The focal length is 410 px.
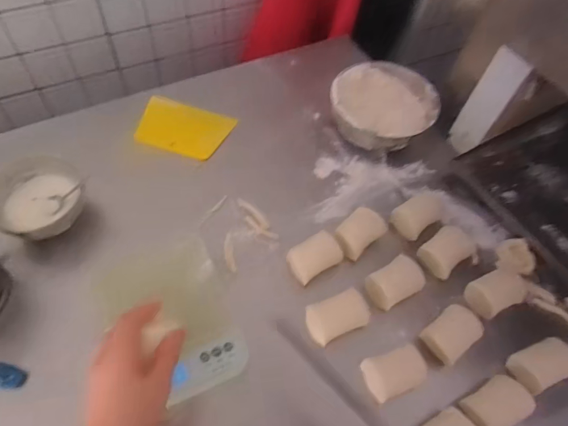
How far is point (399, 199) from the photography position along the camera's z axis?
0.658m

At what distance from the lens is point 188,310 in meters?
0.499

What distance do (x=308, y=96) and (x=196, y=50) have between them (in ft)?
1.567

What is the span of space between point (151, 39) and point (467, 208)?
0.834 m

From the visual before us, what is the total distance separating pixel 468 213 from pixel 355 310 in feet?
0.896

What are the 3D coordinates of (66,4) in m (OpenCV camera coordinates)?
(-0.485, -0.465, 0.885)

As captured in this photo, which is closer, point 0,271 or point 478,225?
point 0,271

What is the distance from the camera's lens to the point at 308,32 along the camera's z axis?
102.8cm

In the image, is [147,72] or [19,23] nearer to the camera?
[19,23]

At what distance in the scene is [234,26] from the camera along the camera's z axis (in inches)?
42.65

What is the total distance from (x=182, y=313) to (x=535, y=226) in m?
0.546

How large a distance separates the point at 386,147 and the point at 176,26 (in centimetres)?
66.0

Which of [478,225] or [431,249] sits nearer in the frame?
[431,249]

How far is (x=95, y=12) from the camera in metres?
0.921

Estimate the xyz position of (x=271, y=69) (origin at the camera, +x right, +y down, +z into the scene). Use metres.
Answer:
(-0.025, -0.288, 0.812)

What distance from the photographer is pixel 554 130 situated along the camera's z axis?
75.2cm

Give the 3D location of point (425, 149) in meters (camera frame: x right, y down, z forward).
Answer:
(0.258, -0.117, 0.751)

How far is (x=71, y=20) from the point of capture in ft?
2.998

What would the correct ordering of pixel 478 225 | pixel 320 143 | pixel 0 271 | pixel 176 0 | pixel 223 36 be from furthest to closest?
pixel 223 36, pixel 176 0, pixel 320 143, pixel 478 225, pixel 0 271

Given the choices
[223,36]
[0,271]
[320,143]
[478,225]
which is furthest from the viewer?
[223,36]

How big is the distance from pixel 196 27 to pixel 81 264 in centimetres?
73.3

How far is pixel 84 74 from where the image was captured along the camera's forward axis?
1.012 metres

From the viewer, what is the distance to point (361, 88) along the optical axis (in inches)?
28.51
